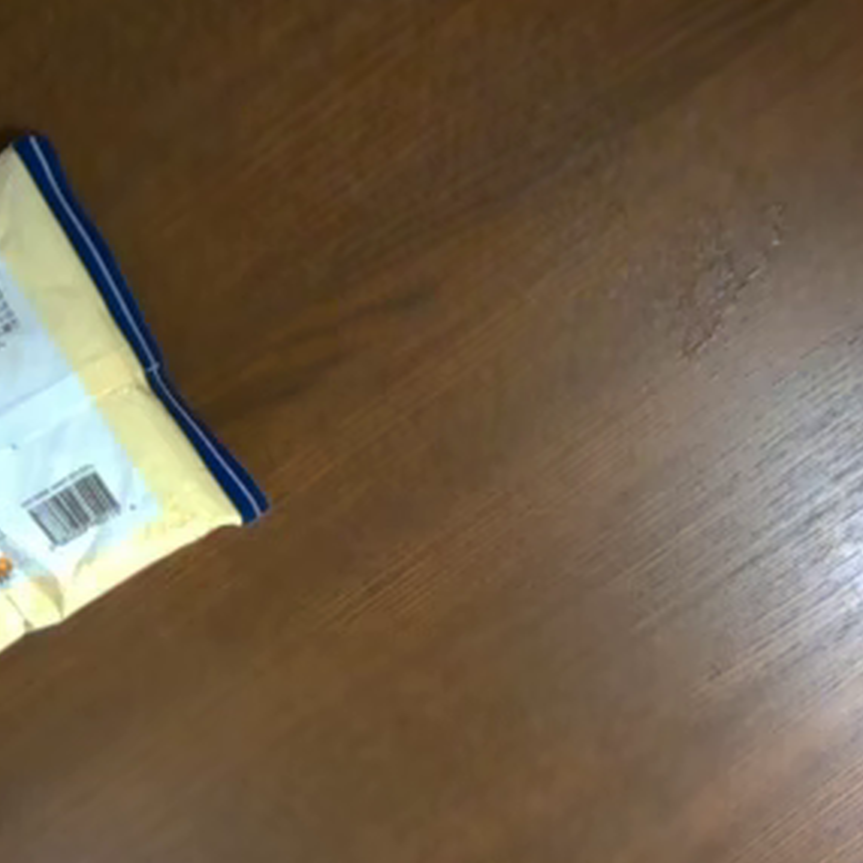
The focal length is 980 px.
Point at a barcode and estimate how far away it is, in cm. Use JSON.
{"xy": [76, 505], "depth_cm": 31.0}
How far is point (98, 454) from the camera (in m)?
0.31
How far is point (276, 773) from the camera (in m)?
0.36
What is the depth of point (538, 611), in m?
0.36
